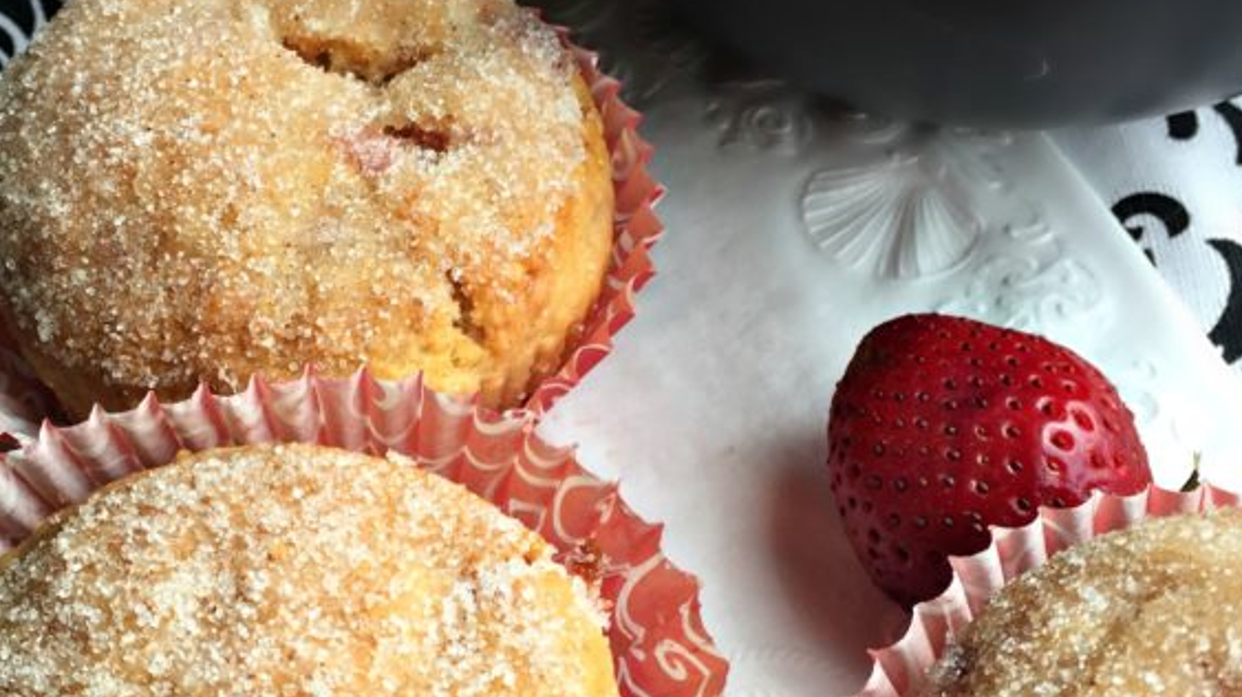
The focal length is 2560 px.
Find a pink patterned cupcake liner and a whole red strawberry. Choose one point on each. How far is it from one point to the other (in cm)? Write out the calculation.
Pink patterned cupcake liner: at (34, 404), depth ~ 25.0 cm
Whole red strawberry: at (967, 442), depth ~ 22.9 cm
Offset in the image plane ~ 8.7 cm
Depth offset = 25.0 - 22.9 = 2.1 cm
Straight-line distance = sqrt(offset in the image plane**2 + depth offset**2) = sqrt(8.7**2 + 2.1**2) = 8.9 cm
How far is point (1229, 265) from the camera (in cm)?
26.2
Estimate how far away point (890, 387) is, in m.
0.234
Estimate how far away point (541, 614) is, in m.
0.214
